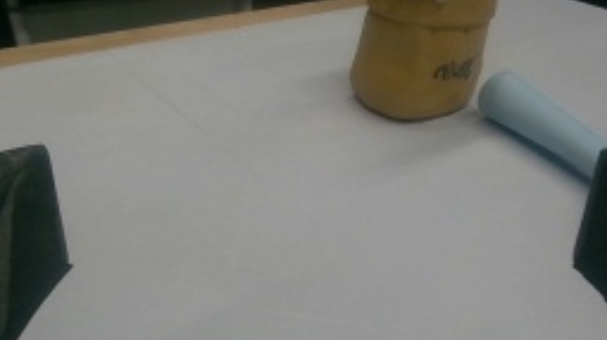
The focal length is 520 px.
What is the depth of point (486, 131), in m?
0.461
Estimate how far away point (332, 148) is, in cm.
43.2
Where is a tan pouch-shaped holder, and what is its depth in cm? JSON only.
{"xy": [427, 46], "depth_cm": 43.0}
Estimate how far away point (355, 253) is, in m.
0.320
